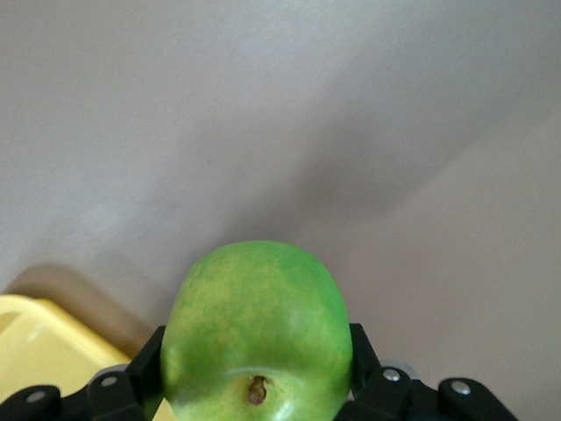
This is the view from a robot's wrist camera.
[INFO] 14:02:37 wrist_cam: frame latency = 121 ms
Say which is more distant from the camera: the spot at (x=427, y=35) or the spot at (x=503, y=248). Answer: the spot at (x=503, y=248)
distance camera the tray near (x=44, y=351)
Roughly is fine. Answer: 30 centimeters
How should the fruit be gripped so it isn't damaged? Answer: Hold it gently but firmly around its sides, and set it down softly to avoid bruising.
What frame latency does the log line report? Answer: 121 ms
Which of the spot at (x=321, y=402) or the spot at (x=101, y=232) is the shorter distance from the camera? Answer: the spot at (x=321, y=402)
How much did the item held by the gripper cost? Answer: Can't tell from the photo.
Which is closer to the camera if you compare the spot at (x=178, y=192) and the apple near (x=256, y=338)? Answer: the apple near (x=256, y=338)
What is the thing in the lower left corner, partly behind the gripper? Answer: It is a yellow plastic container, such as a tray or bowl, only partly in view.
